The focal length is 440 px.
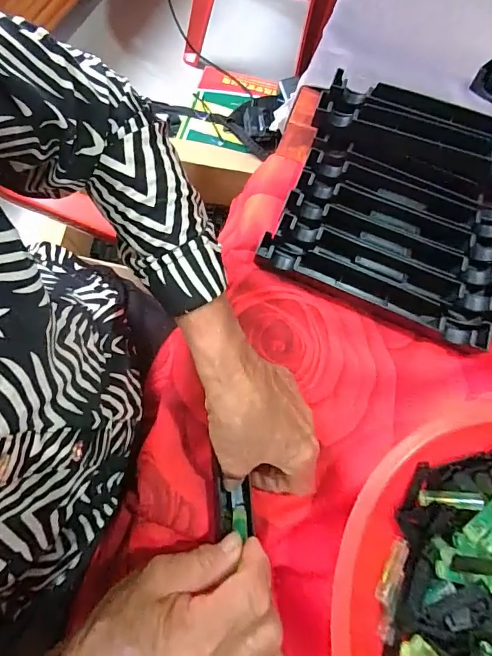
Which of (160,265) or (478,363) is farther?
(478,363)

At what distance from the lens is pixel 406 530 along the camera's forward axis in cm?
38.0

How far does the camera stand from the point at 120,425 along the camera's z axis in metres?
0.411

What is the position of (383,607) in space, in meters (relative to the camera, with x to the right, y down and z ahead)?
(0.081, 0.166, 0.366)

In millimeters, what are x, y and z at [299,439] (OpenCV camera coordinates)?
(28, 60, 317)

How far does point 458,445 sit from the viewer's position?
369 millimetres

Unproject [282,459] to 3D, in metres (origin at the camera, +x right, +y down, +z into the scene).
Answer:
(0.017, 0.072, 0.317)

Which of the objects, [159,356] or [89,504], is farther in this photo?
[159,356]

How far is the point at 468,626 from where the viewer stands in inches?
14.50

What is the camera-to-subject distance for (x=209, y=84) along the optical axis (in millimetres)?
927

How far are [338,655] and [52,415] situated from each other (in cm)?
20.8

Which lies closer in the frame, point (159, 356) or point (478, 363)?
point (478, 363)

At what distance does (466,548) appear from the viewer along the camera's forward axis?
37.1 cm

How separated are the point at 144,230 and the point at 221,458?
0.154 m

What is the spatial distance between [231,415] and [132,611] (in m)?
0.114

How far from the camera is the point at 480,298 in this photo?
41.1cm

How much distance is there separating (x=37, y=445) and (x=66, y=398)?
34 millimetres

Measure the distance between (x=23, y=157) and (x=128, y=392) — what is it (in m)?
0.251

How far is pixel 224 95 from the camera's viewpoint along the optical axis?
93.6 centimetres

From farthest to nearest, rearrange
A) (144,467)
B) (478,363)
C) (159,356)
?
(159,356) → (478,363) → (144,467)

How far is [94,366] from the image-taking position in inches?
14.07

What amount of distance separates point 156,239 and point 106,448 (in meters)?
0.188

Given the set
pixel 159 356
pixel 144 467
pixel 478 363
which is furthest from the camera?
pixel 159 356
